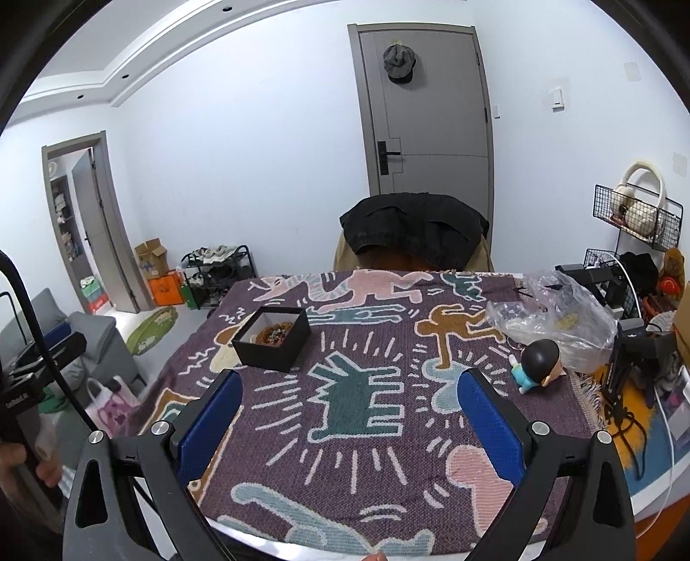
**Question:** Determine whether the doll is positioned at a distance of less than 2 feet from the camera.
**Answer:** Yes

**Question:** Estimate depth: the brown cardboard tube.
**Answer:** There isn't a brown cardboard tube in this view.

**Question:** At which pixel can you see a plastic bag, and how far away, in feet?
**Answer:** (556, 319), 1.2 feet

